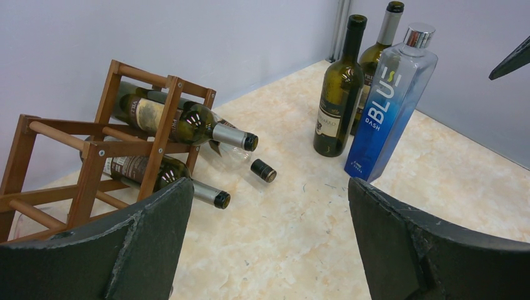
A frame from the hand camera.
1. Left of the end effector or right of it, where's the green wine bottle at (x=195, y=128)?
left
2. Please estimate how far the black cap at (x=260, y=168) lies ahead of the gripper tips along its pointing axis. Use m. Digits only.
0.235
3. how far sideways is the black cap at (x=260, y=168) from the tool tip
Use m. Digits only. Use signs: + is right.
-0.018
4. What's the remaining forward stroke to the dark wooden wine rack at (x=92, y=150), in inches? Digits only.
4.5
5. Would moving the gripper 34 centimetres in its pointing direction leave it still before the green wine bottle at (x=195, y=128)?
no
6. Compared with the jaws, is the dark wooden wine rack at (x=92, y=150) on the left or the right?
left
